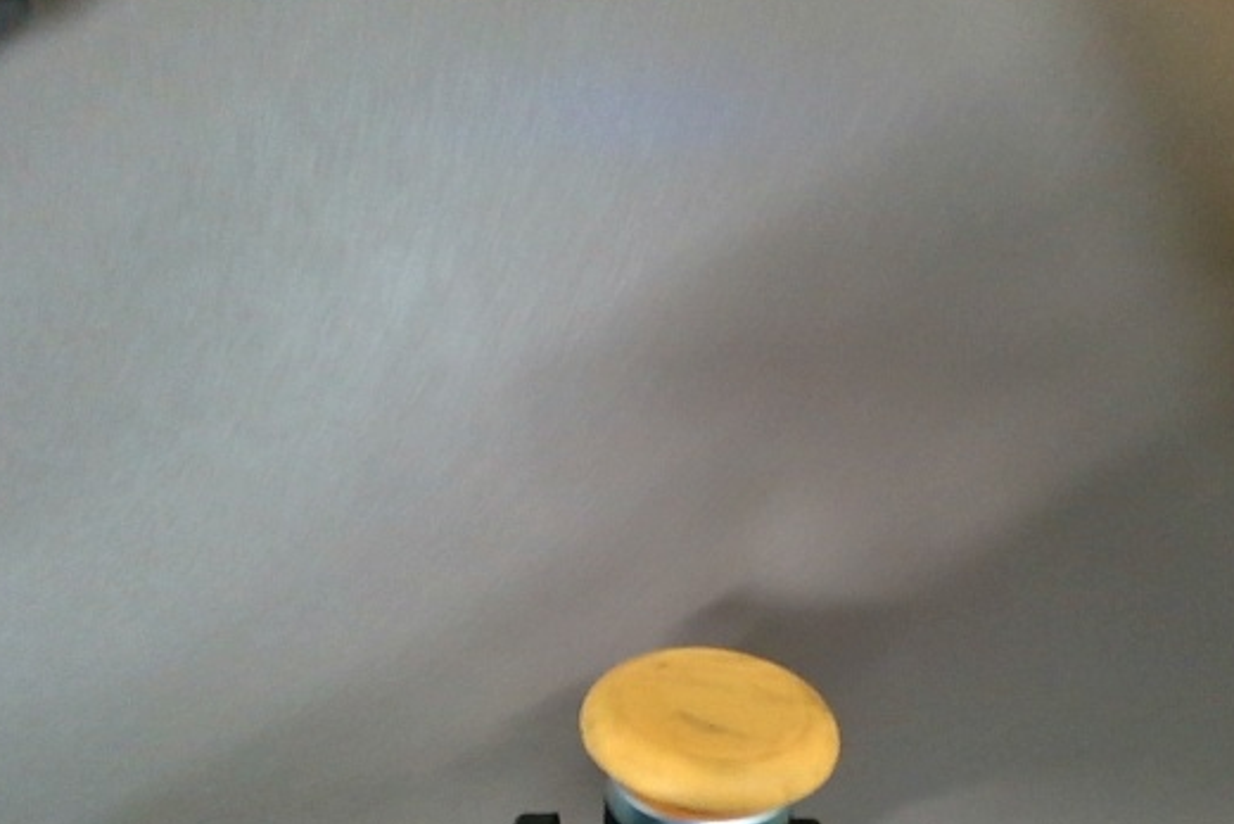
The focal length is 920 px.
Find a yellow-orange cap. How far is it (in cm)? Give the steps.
Location: (698, 730)
Opposite edges: (582, 731), (836, 731)
Apparent span = 836 - 582 = 254 px
Physical span ≈ 3.8 cm
Depth = focal length * physical span / apparent span = 920 * 3.8 / 254 = 13.8 cm
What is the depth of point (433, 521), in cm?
17.3
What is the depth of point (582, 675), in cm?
18.1
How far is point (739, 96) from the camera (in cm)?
15.3
